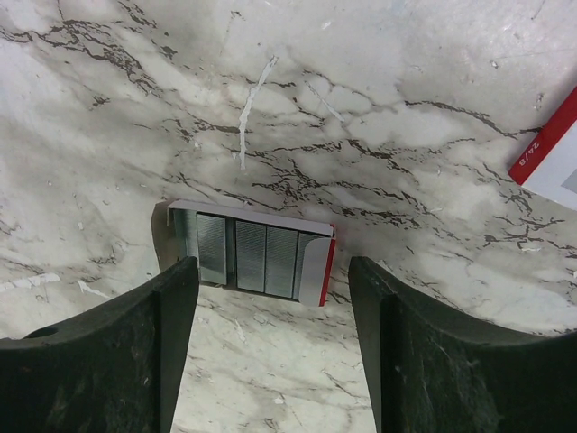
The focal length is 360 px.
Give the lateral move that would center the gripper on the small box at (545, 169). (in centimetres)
8.4 cm to the right.

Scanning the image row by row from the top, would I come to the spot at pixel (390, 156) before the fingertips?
Yes.

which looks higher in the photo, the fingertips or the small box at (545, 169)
The small box at (545, 169).

